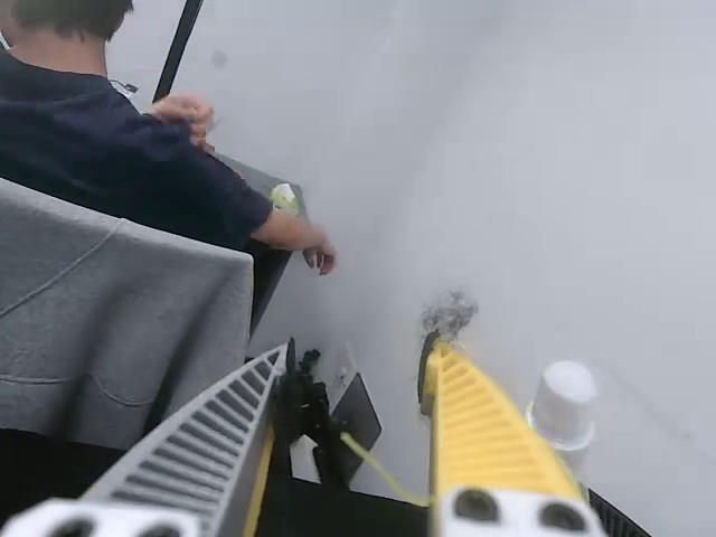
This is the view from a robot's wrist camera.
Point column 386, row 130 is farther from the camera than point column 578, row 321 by 144 centimetres.
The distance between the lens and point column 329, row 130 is 270 centimetres.
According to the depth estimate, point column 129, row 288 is 68 centimetres from the camera.
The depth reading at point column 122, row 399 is 72 centimetres.
